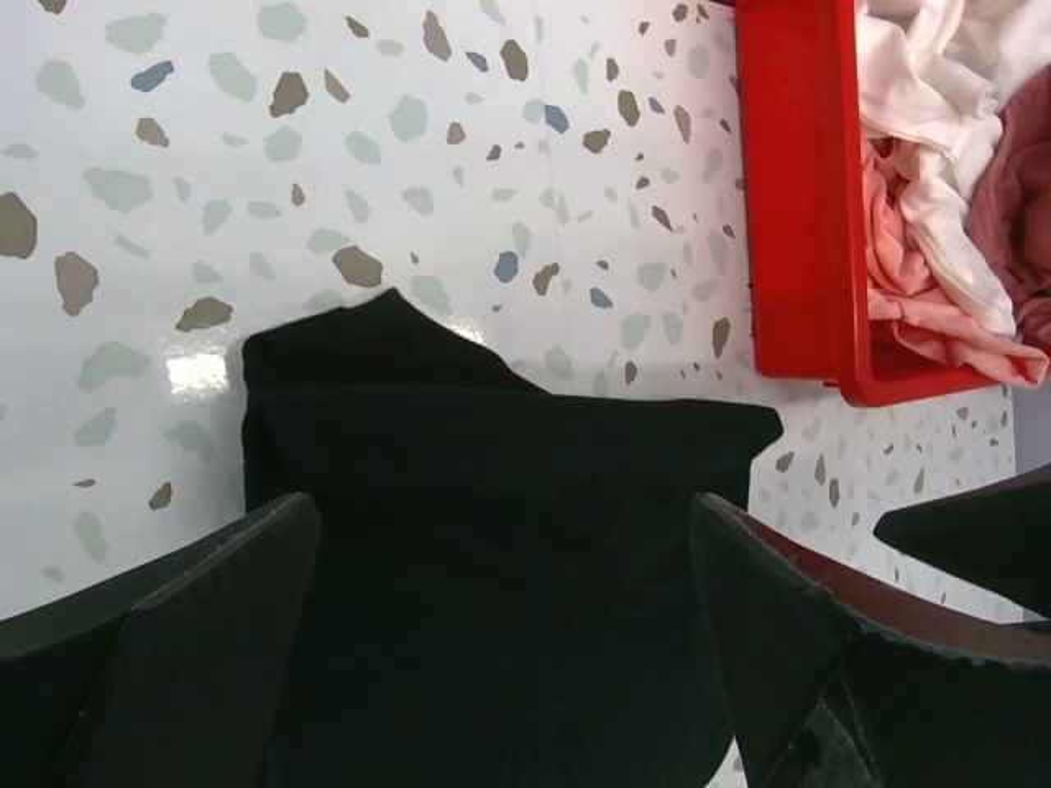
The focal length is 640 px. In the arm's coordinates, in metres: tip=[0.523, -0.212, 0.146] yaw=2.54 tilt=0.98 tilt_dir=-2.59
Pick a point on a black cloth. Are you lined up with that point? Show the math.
Black cloth: at (504, 632)
Where the gripper would land if lowered vertically: (357, 466)
Offset right in the picture: about 0.067 m
Offset up in the picture: about -0.076 m
Picture right, in the arm's axes = (cos(yaw), sin(yaw)) = (cos(2.54), sin(2.54)) = (-0.824, 0.566)
Picture up, in the arm's axes = (-sin(yaw), cos(yaw)) = (-0.566, -0.824)
Move = offset right * picture right + offset up * picture up = 0.067 * (-0.824, 0.566) + (-0.076) * (-0.566, -0.824) = (-0.012, 0.101) m
Goal = tip + move = (0.523, -0.212) + (-0.012, 0.101) = (0.511, -0.111) m
Distance to move = sqrt((-0.012)^2 + 0.101^2) = 0.102 m
Lined up (within 0.02 m)? 0.102 >= 0.02, so no
